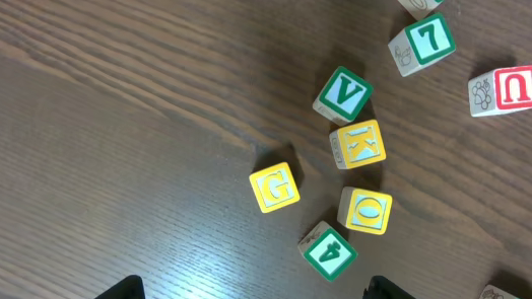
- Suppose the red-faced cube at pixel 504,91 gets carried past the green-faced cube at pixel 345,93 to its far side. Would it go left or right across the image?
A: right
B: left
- B
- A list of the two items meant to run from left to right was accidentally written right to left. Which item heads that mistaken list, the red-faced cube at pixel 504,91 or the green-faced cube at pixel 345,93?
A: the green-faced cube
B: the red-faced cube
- B
